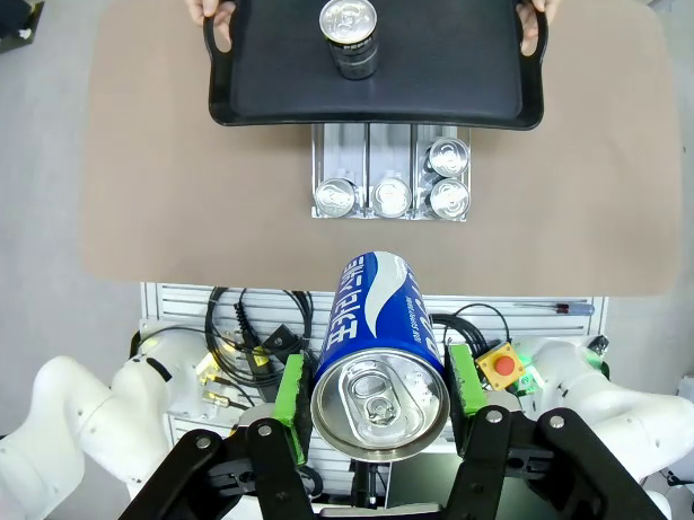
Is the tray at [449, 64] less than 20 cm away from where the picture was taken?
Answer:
no
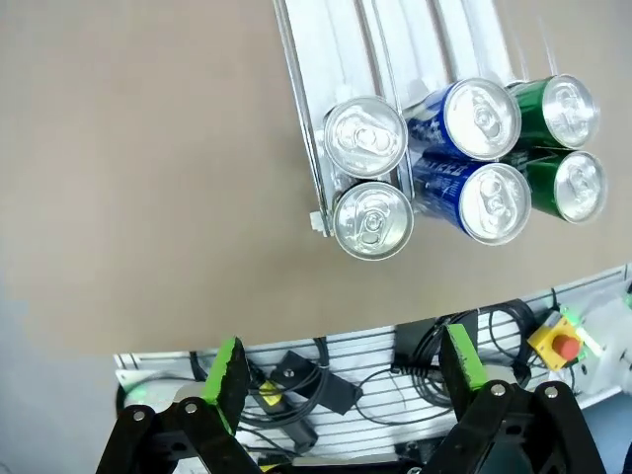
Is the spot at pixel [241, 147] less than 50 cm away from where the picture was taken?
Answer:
yes
